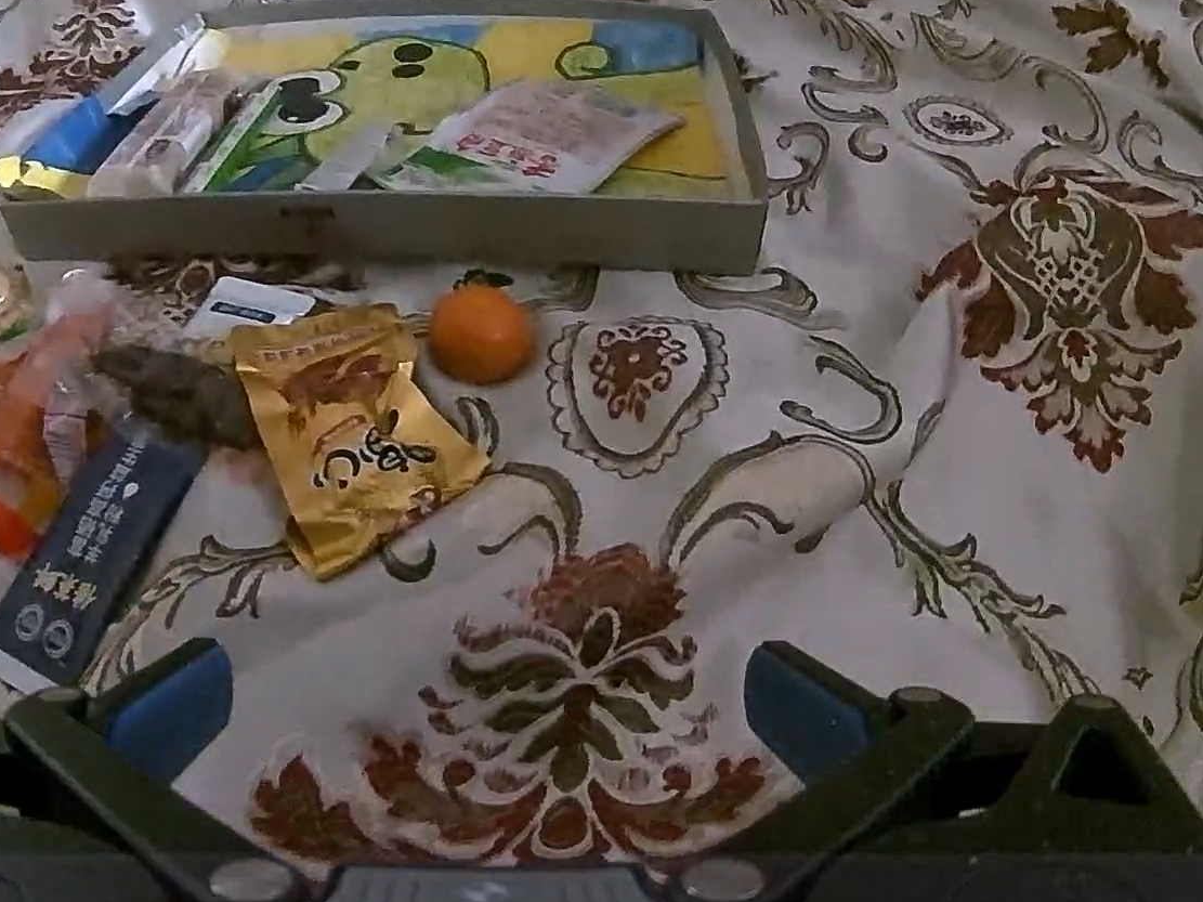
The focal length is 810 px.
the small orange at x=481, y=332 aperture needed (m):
0.035
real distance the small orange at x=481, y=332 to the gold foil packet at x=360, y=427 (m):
0.053
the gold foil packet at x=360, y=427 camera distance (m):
0.246
